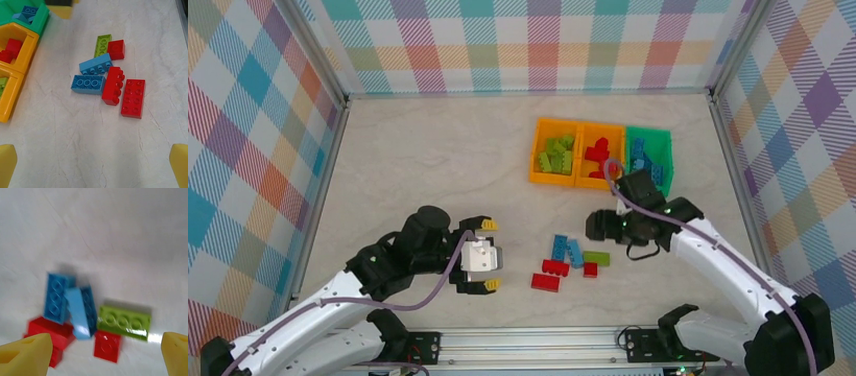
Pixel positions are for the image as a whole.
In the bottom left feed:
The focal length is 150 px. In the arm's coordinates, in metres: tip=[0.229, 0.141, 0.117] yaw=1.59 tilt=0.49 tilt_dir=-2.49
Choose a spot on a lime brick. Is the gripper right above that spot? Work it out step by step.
Lime brick: at (124, 322)
Where the gripper would land: (131, 305)
Gap right in the image ≈ -0.006 m
Gap up in the image ≈ -0.020 m
Image right, in the arm's axes = (cos(yaw), sin(yaw)) = (cos(1.59), sin(1.59)) = (-0.019, 1.000)
Image up, in the arm's axes = (-sin(yaw), cos(yaw)) = (-1.000, -0.019)
Move = gap right × image right + gap up × image up = -0.006 × (-0.019, 1.000) + (-0.020) × (-1.000, -0.019) = (0.020, -0.006) m
New position = tip + move = (0.229, 0.141) + (0.020, -0.006) = (0.249, 0.135) m
Distance to move = √(0.020² + (-0.006)²) = 0.021 m
Lined up (within 0.02 m)? 0.021 ≥ 0.02, so no
